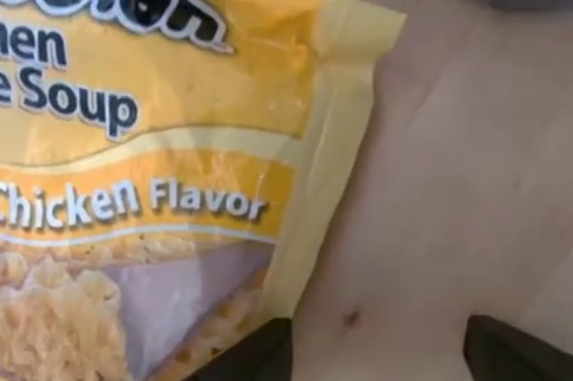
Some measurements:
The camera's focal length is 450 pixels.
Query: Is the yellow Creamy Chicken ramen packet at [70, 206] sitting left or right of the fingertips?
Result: Easy: left.
